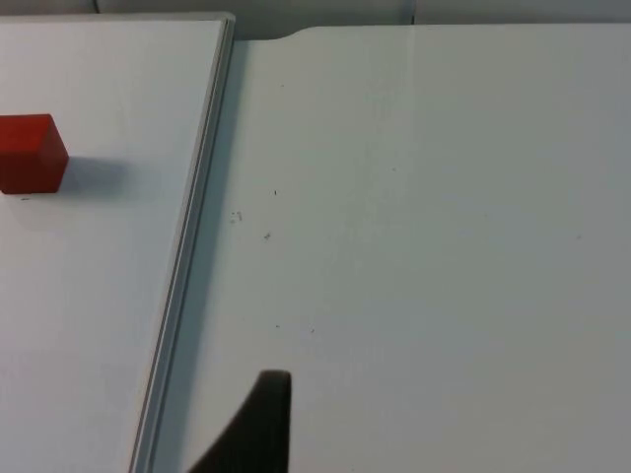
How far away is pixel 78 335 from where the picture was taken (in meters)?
0.45

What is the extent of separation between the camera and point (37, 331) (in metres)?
0.45

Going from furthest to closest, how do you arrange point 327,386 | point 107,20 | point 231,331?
1. point 107,20
2. point 231,331
3. point 327,386

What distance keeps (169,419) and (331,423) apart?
0.361ft

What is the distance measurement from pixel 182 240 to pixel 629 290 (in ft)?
1.17

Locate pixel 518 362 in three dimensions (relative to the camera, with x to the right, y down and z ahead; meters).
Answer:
(0.145, 0.077, 0.430)

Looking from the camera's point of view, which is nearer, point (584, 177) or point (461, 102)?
point (584, 177)

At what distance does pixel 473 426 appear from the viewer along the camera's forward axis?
1.313 ft

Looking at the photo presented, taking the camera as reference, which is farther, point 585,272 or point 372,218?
point 372,218

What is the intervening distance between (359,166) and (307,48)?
8.28 inches

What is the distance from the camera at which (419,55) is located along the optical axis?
2.248 feet

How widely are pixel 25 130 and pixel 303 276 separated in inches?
10.49

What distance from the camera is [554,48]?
68.5cm

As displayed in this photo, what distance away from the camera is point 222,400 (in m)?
0.42

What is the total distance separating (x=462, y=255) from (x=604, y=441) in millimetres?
171

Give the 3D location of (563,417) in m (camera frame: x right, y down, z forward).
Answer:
(0.165, 0.109, 0.403)

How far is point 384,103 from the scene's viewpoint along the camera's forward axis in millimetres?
629

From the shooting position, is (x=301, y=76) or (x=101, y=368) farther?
(x=301, y=76)

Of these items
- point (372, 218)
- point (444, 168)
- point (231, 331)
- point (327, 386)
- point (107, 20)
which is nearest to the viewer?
point (327, 386)

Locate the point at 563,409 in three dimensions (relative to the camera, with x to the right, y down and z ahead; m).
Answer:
(0.167, 0.105, 0.406)

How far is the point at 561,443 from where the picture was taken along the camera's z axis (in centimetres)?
39.1

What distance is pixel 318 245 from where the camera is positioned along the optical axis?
1.657 ft

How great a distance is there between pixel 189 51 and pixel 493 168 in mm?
365
